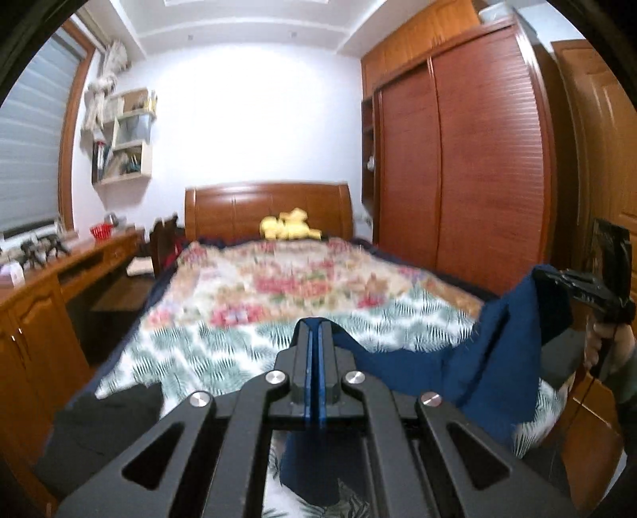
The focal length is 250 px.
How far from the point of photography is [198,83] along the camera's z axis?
1.560 metres

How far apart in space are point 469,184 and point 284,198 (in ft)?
4.804

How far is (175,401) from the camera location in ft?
1.407

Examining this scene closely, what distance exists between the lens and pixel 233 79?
1654 mm

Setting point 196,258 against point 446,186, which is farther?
point 196,258

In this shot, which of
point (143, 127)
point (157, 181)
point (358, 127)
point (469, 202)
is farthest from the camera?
point (358, 127)

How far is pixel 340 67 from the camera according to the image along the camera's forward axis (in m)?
1.884

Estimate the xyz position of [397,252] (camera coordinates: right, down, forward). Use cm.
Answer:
(60.3, -9.7, 174.9)

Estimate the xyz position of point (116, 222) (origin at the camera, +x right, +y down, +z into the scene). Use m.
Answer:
(-1.762, -0.377, 1.612)

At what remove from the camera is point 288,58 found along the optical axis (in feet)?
5.679

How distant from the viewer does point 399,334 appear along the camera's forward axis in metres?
0.748

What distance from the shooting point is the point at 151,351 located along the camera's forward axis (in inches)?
23.55

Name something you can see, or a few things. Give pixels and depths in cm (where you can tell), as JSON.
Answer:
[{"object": "wooden desk", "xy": [60, 275]}, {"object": "bed", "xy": [246, 302], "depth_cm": 98.6}, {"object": "yellow plush toy", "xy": [289, 229], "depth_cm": 187.9}, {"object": "shuttered window", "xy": [27, 159]}, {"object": "tall wooden wardrobe", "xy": [457, 167], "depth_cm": 106.1}, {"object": "navy blue garment", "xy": [477, 358]}]

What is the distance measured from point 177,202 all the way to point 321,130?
1451 mm

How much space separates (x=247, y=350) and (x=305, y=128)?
1.995m

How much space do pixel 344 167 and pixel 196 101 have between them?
5.068ft

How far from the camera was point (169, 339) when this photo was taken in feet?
2.171
